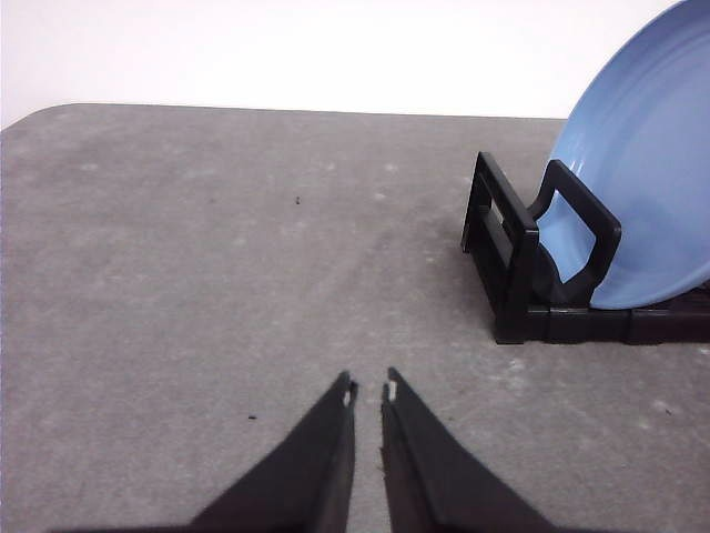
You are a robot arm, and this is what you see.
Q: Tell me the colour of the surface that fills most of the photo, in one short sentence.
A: The surface is grey.
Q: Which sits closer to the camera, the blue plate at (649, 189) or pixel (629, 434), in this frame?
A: Pixel (629, 434) sits closer.
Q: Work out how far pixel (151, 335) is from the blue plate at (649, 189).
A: Just about 329 millimetres.
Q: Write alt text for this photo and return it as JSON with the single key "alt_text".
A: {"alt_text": "A blue plate standing in a black rack on a flat tabletop, with dark gripper fingers at the bottom edge."}
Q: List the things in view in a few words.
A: plate, rack, tabletop, gripper fingers
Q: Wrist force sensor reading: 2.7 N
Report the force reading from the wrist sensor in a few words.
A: 2.7 N
